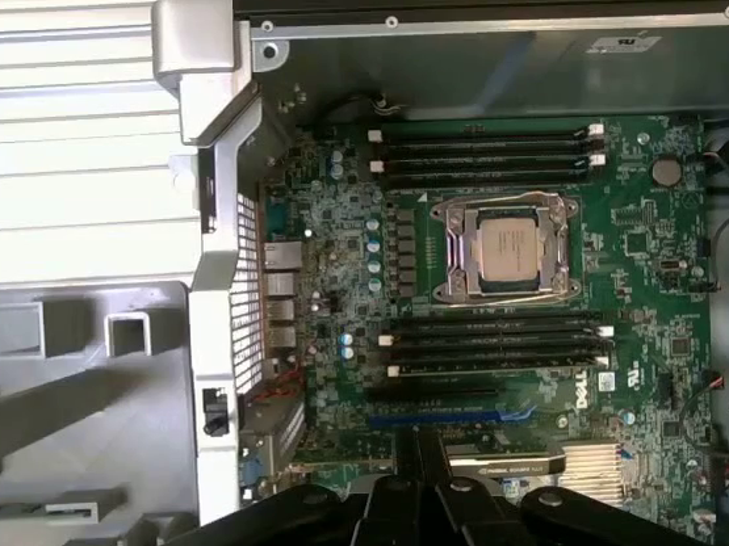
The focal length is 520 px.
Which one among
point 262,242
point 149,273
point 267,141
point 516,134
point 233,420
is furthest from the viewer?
point 149,273

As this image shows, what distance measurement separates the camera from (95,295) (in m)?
0.379

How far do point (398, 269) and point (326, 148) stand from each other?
0.097 m

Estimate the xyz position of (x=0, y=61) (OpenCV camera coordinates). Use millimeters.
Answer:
(-269, -157, 391)

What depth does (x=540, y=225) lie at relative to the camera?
34.9 centimetres

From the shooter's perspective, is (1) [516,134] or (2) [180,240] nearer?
(1) [516,134]

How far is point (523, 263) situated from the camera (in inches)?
13.71

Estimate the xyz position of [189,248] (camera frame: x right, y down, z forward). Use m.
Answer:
(-0.128, -0.018, 0.384)

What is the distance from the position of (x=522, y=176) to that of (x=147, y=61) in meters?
0.284

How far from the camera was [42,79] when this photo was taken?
39.0 cm

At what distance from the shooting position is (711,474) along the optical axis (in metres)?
0.346

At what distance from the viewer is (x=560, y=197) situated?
350 millimetres

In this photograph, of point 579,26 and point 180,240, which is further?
point 180,240

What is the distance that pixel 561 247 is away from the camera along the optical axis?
1.145ft

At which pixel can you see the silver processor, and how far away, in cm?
[511, 250], 34.8 cm

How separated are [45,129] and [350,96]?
0.242m

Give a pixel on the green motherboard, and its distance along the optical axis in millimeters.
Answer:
(616,230), 351 millimeters

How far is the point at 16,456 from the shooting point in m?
0.375

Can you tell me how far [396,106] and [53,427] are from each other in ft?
0.953
